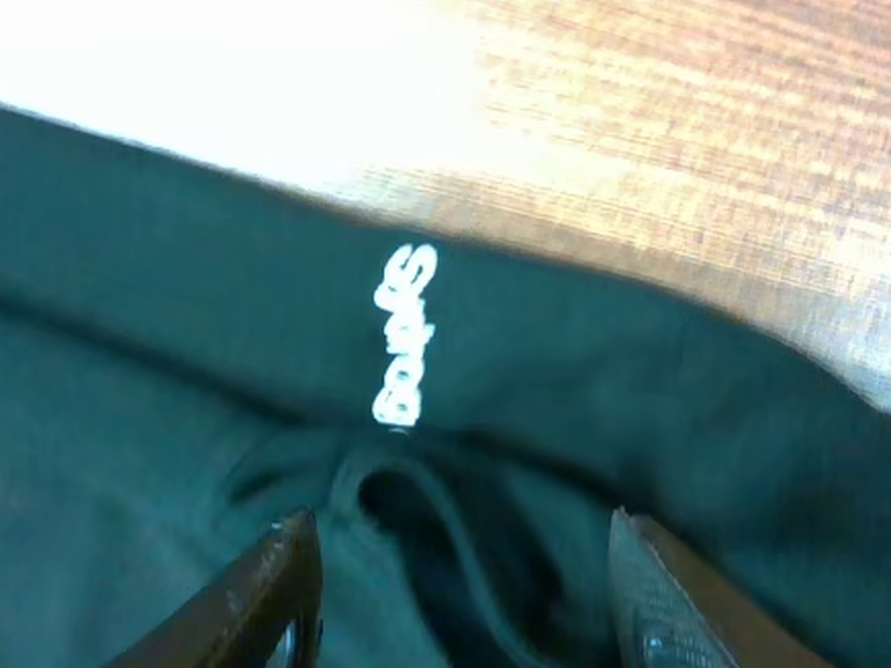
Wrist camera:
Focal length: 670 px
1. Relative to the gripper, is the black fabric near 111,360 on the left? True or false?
True.
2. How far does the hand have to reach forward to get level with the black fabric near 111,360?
About 10.3 cm.
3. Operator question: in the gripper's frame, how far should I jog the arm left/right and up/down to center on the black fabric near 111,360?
Left: 11.4 cm / down: 3.0 cm.
